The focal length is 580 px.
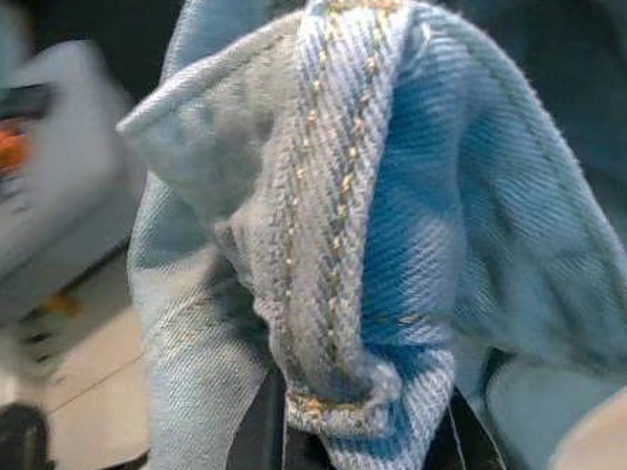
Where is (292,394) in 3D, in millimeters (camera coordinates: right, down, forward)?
(-2, 18, 66)

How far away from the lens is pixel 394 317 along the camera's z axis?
0.06 m

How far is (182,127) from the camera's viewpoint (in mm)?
80

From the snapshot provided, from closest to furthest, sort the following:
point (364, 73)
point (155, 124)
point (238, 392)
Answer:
point (364, 73) → point (155, 124) → point (238, 392)

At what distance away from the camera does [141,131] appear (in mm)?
85

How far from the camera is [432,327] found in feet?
0.21

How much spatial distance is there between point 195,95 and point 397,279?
0.119 ft

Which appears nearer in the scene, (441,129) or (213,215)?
(441,129)

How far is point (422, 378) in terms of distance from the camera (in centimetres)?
6.6

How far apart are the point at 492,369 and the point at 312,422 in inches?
2.77

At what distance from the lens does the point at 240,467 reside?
0.07m

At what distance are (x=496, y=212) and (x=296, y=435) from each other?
0.04 metres

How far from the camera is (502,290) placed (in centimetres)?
8.5

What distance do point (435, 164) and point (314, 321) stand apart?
2.1cm

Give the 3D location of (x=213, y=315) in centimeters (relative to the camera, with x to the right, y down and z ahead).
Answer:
(-2.0, 1.7, 11.9)

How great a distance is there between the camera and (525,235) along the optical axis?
0.08 m

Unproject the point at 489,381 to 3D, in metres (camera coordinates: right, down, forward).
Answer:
(0.038, 0.031, 0.124)

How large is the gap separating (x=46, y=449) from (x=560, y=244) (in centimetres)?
94.4

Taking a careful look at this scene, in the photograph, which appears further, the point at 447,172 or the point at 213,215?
the point at 213,215

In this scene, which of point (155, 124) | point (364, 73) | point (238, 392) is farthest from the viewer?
point (238, 392)

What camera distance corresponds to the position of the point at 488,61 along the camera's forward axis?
0.202 ft

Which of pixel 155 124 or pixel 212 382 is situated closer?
pixel 155 124
